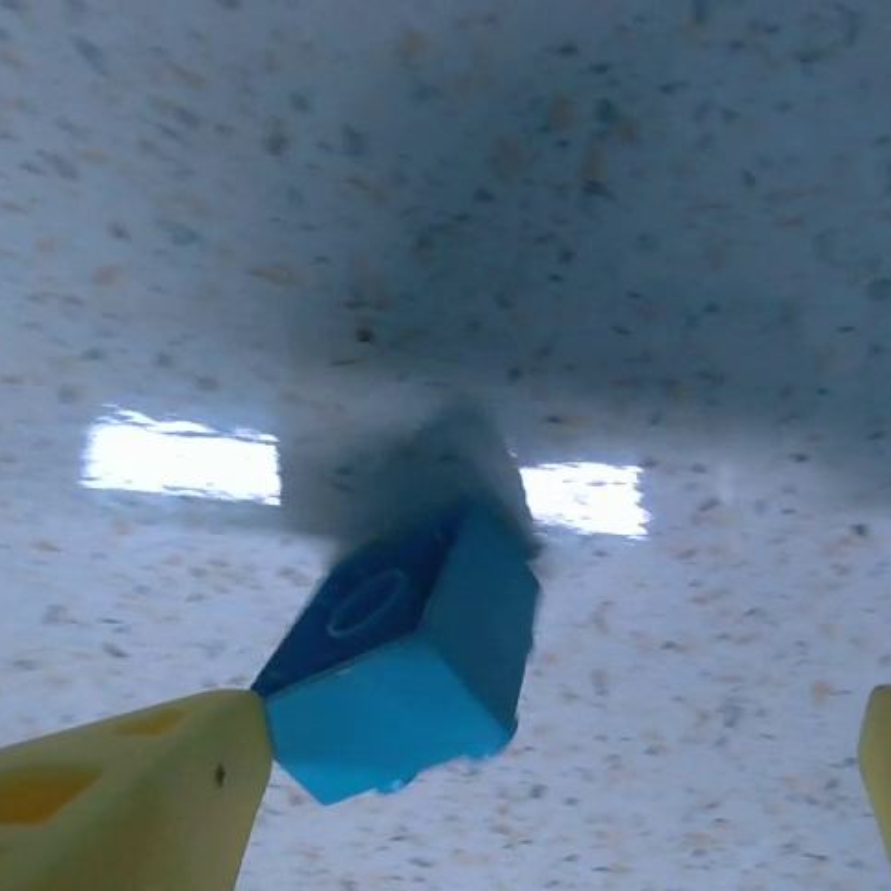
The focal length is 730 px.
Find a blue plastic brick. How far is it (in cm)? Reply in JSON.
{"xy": [392, 678], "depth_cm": 9.0}
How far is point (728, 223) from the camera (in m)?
0.099
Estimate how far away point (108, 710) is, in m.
0.133
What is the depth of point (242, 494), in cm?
11.5
